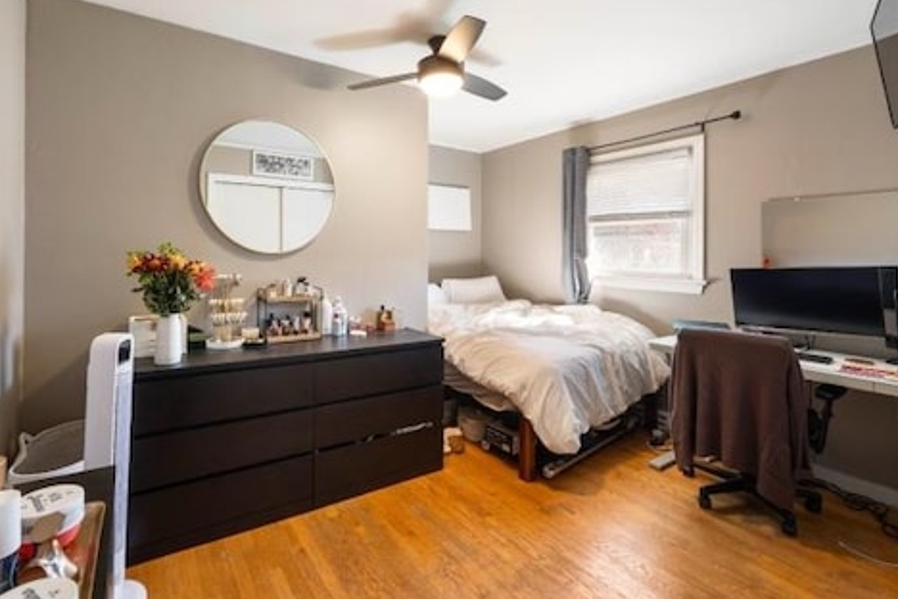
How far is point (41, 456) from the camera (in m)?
1.84
